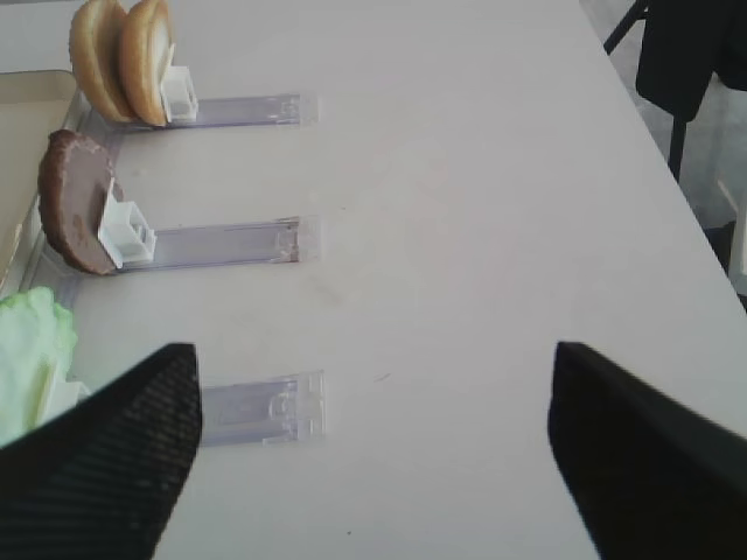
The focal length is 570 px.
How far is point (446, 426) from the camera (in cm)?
30.0
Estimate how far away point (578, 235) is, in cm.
38.5
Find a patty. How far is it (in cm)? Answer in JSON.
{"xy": [74, 217], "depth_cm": 30.2}
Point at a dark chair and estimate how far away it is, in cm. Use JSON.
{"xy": [689, 60], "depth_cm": 101.1}
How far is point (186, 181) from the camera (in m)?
0.404
